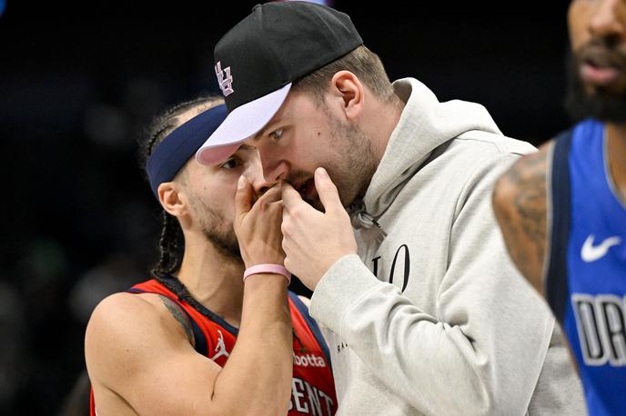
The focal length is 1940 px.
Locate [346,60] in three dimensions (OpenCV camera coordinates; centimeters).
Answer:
(10, -44, 573)

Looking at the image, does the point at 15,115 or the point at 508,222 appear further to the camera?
the point at 15,115

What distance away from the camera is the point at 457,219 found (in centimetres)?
504

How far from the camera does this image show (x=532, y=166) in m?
3.93

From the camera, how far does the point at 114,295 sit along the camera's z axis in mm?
6727

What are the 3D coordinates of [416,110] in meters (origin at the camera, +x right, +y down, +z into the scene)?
(0.29, -0.28, 5.52)

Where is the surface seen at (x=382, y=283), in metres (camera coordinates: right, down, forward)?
(0.18, 0.19, 4.94)

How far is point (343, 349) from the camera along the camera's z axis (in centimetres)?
561

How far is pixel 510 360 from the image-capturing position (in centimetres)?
460

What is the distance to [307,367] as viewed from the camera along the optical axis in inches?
274

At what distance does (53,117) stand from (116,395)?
13875 mm

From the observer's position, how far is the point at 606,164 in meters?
3.67

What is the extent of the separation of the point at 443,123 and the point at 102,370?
167 centimetres

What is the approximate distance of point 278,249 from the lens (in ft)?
20.6

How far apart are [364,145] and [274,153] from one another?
0.26m

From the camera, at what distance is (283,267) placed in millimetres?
6246

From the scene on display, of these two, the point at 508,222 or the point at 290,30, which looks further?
the point at 290,30

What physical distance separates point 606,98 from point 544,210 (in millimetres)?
421

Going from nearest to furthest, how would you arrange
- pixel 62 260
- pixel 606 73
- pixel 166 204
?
pixel 606 73, pixel 166 204, pixel 62 260

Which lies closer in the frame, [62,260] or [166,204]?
[166,204]

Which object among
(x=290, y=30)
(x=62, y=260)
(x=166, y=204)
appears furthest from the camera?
(x=62, y=260)

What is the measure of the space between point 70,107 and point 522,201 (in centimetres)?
1653

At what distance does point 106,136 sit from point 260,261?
13310 mm
